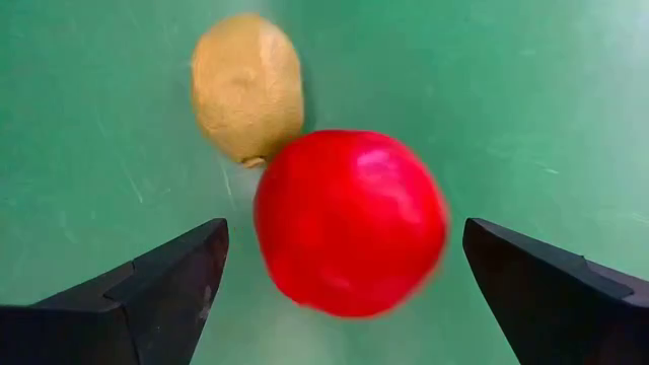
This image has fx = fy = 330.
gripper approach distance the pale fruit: 0.029 meters
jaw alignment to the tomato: 0.003 meters to the left / 0.009 meters up
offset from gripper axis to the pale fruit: 0.038 meters to the left / 0.046 meters up
